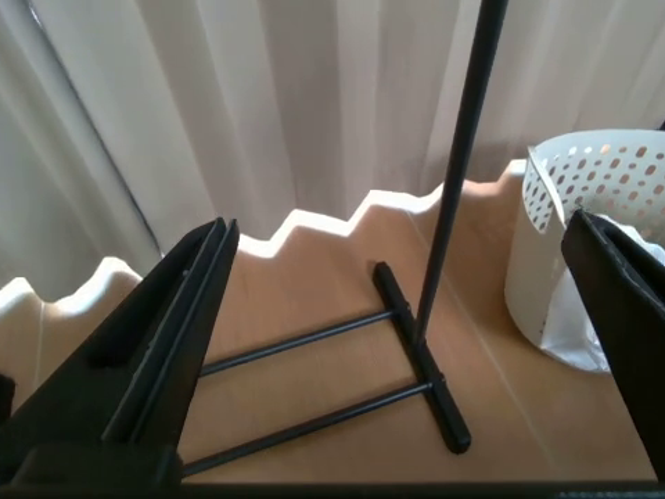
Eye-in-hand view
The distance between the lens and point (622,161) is 84 cm.
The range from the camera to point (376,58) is 86 cm.
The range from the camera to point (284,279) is 101 cm.
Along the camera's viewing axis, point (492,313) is 94 cm out.
